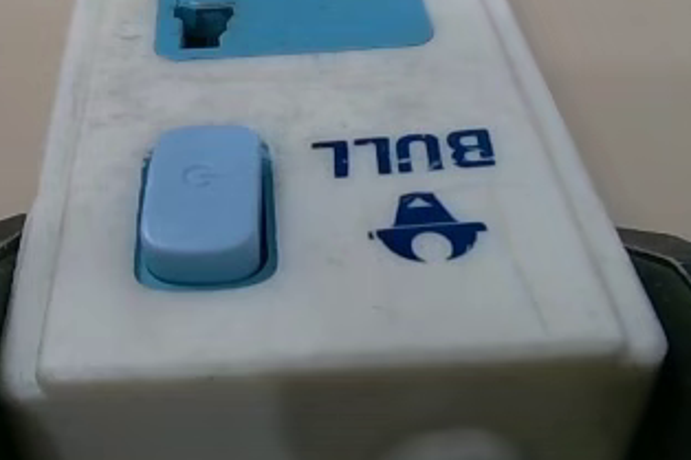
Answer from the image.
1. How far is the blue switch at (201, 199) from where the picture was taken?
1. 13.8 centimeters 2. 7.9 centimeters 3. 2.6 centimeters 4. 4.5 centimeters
2
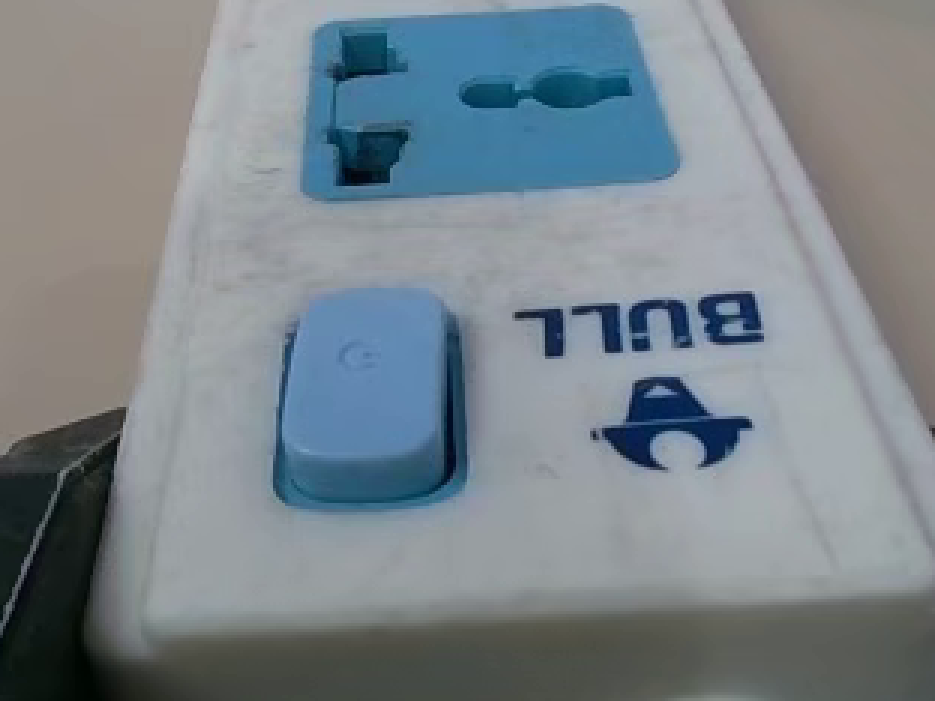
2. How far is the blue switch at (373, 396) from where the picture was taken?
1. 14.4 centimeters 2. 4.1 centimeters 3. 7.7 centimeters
3
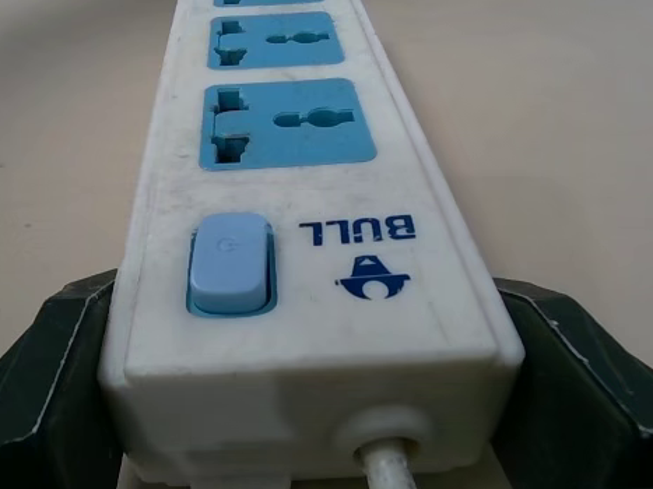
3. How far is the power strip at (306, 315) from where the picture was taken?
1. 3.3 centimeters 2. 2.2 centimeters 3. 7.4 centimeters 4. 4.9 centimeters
3
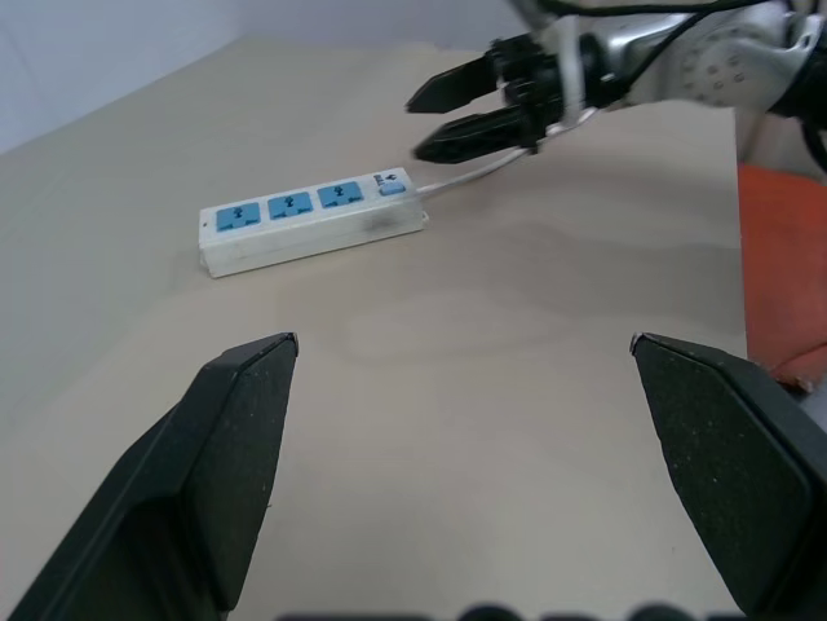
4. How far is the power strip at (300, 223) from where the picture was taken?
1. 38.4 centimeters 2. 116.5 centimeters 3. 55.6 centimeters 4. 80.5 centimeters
1
